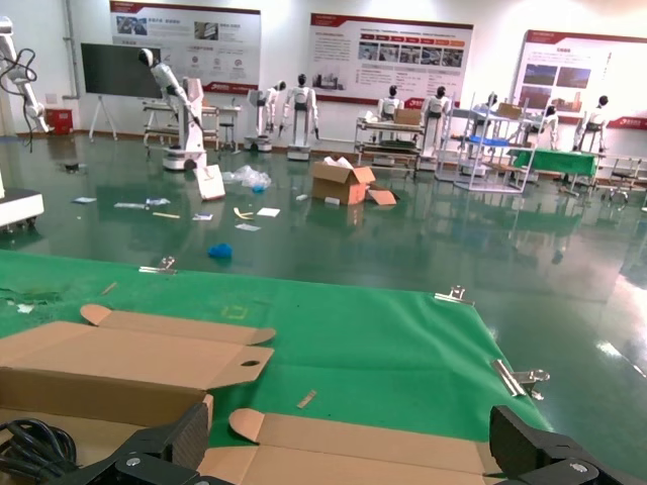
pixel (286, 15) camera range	239.6 in
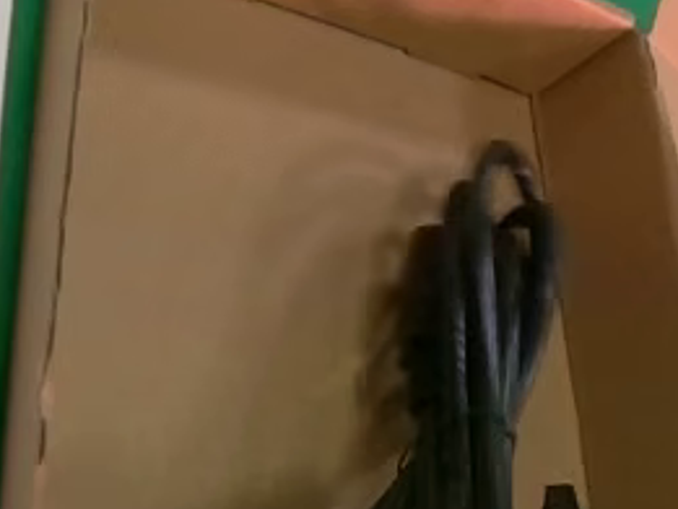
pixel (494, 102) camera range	13.8 in
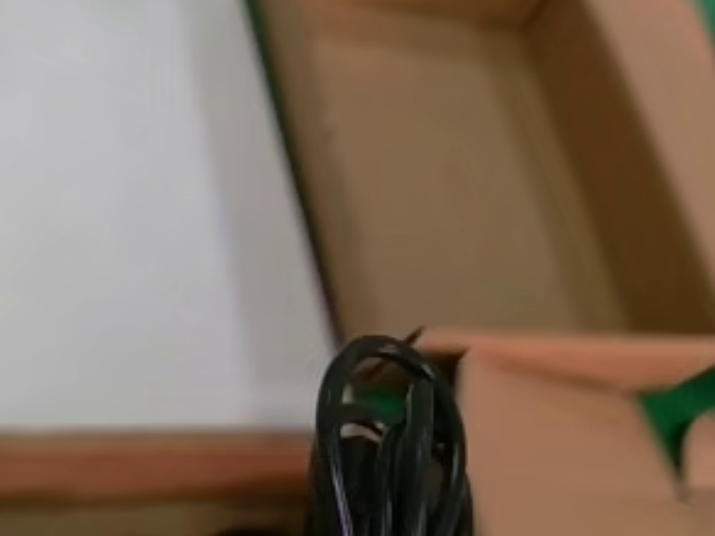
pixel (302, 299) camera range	16.1 in
